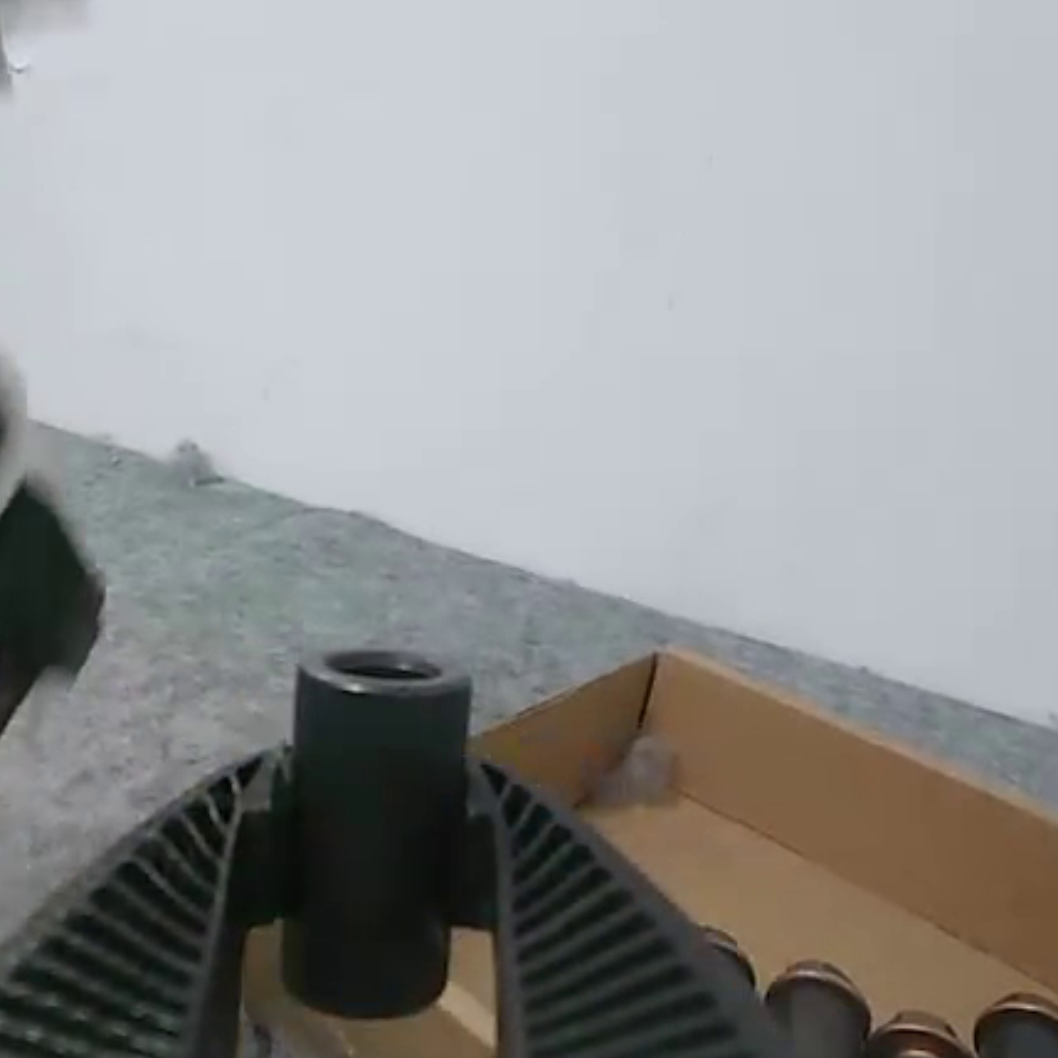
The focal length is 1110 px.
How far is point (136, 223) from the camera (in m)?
0.580
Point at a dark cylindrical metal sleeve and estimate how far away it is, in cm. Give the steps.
Position in the image: (381, 713)
Opposite edges: (366, 1018), (385, 651)
Apparent span = sqrt((385 - 366)**2 + (1018 - 651)**2) = 367 px
Physical span ~ 3.8 cm
Depth = focal length * physical span / apparent span = 1110 * 3.8 / 367 = 11.5 cm
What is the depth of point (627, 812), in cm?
33.1
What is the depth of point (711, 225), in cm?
44.0
